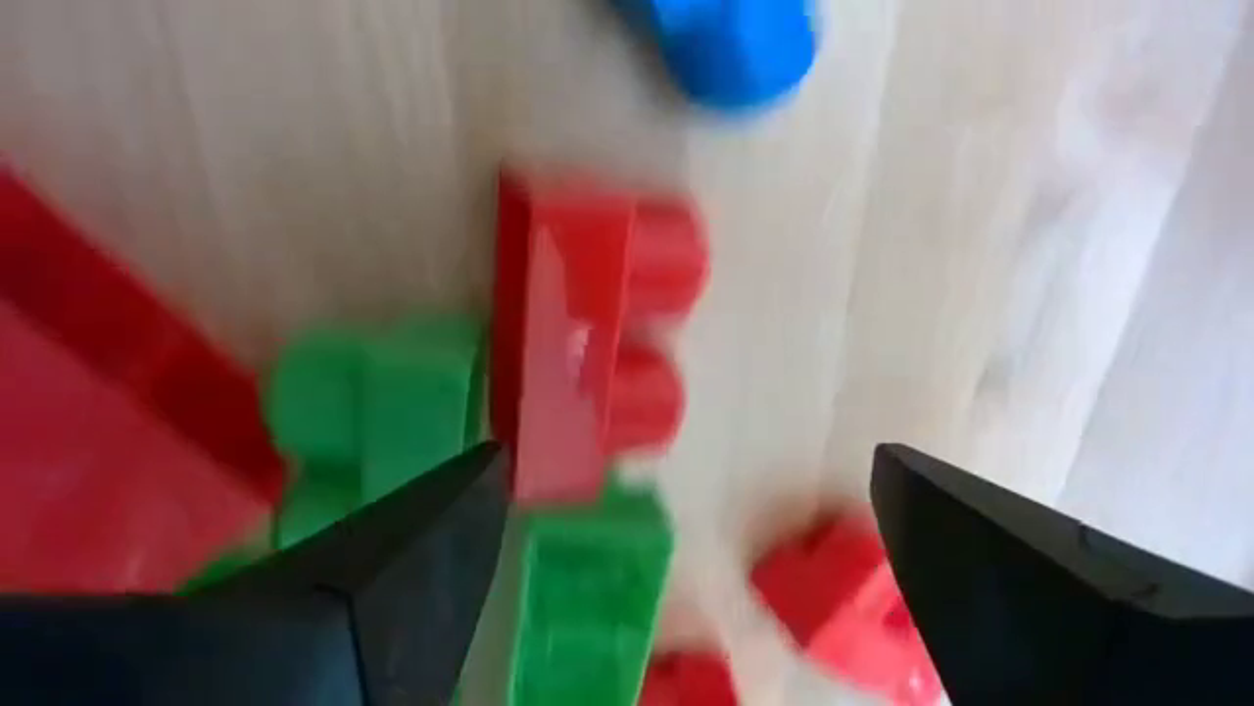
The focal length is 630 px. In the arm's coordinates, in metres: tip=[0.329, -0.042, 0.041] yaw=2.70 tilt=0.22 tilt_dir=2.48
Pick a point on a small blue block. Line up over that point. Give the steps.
Small blue block: at (735, 48)
Spot straight below the gripper: (662, 407)
Error right in the image: about 0.011 m
Error up in the image: about 0.066 m
Image right, in the arm's axes = (cos(yaw), sin(yaw)) = (cos(2.70), sin(2.70)) = (-0.904, 0.427)
Image up, in the arm's axes = (-sin(yaw), cos(yaw)) = (-0.427, -0.904)
Move = error right * image right + error up * image up = 0.011 * (-0.904, 0.427) + 0.066 * (-0.427, -0.904) = (-0.038, -0.055) m
Goal = tip + move = (0.329, -0.042) + (-0.038, -0.055) = (0.291, -0.097) m
Length of the move = sqrt((-0.038)^2 + (-0.055)^2) = 0.067 m
Lined up before moving (within 0.02 m)? 0.067 >= 0.02, so no
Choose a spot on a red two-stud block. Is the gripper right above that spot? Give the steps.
Red two-stud block: at (567, 363)
Spot straight below the gripper: (662, 407)
Error right in the image: about -0.020 m
Error up in the image: about 0.014 m
Image right, in the arm's axes = (cos(yaw), sin(yaw)) = (cos(2.70), sin(2.70)) = (-0.904, 0.427)
Image up, in the arm's axes = (-sin(yaw), cos(yaw)) = (-0.427, -0.904)
Move = error right * image right + error up * image up = -0.020 * (-0.904, 0.427) + 0.014 * (-0.427, -0.904) = (0.012, -0.021) m
Goal = tip + move = (0.329, -0.042) + (0.012, -0.021) = (0.341, -0.063) m
Length of the move = sqrt(0.012^2 + (-0.021)^2) = 0.024 m
Lined up (within 0.02 m)? 0.024 >= 0.02, so no
